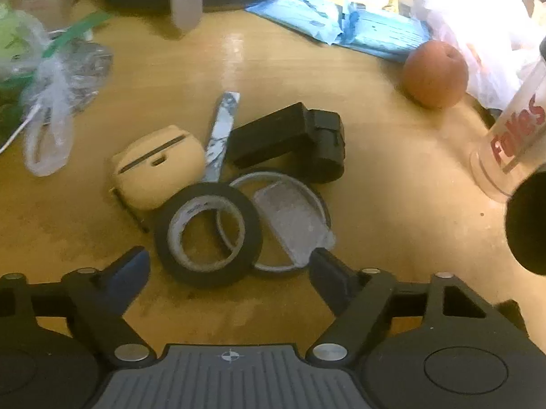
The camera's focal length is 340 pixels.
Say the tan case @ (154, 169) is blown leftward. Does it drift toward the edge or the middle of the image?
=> The edge.
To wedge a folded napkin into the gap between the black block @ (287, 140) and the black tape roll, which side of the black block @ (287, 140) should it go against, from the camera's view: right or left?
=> Left.
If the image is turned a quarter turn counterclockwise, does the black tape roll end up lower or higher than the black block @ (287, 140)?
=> Lower.
